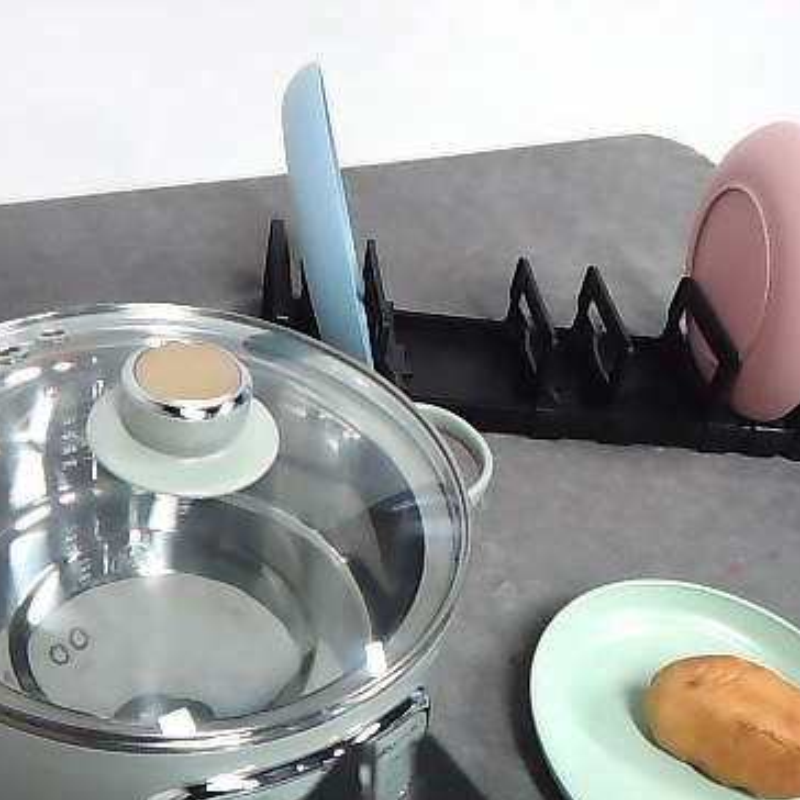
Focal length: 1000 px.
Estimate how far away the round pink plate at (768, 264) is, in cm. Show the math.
Physical span: about 19.7 cm
Edge pixels: (765, 126), (765, 420)
Apparent span = 420 - 126 = 294 px
Depth = focal length * physical span / apparent span = 1000 * 19.7 / 294 = 67.0 cm
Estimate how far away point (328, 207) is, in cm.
56.1
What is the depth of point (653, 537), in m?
0.663
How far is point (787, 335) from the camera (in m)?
0.645
